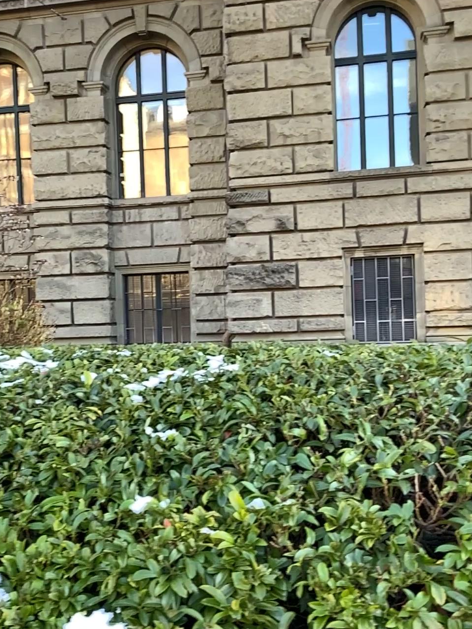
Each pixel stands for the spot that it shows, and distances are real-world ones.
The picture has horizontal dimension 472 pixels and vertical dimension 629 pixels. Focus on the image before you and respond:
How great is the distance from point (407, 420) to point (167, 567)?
0.92 metres

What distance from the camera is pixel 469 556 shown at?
1937mm

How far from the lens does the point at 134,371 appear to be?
3.02m

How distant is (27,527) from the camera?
2142 millimetres

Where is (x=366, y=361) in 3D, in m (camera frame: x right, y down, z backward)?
(0.51, 0.18, -3.11)

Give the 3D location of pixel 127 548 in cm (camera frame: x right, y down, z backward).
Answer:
(-29, 62, -205)

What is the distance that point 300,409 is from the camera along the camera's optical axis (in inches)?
102

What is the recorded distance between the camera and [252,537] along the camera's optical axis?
206 cm

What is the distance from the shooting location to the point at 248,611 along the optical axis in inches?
74.2

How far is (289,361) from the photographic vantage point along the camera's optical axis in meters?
3.19

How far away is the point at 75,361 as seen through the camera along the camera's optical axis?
127 inches

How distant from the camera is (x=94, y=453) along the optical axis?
2.46 meters

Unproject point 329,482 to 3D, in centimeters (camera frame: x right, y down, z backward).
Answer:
(27, 48, -224)
